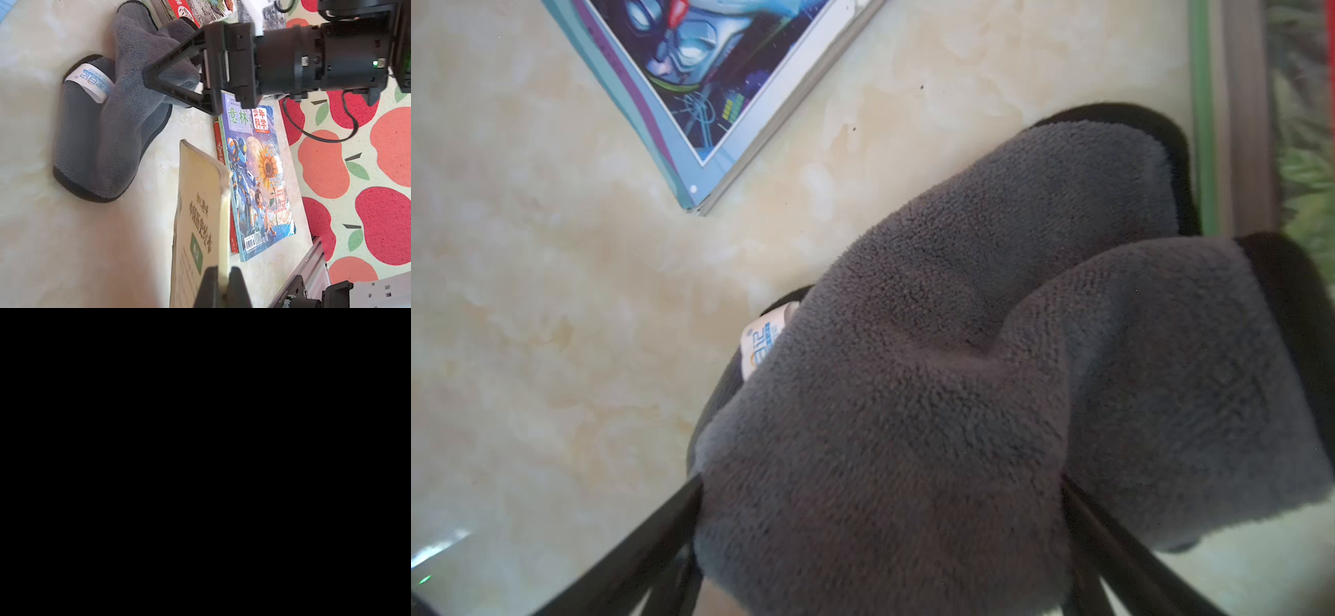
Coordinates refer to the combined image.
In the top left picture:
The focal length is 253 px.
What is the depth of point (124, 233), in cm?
26.6
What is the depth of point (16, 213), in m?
0.198
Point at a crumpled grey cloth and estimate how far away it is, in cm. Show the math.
Pixel: (107, 132)
Edge pixels: (73, 70), (164, 127)
Size in pixels = sqrt((164 - 73)^2 + (127 - 70)^2) = 107 px
Real size ≈ 11.8 cm
Distance = focal length * real size / size in pixels = 253 * 11.8 / 107 = 27.9 cm
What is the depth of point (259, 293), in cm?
43.7
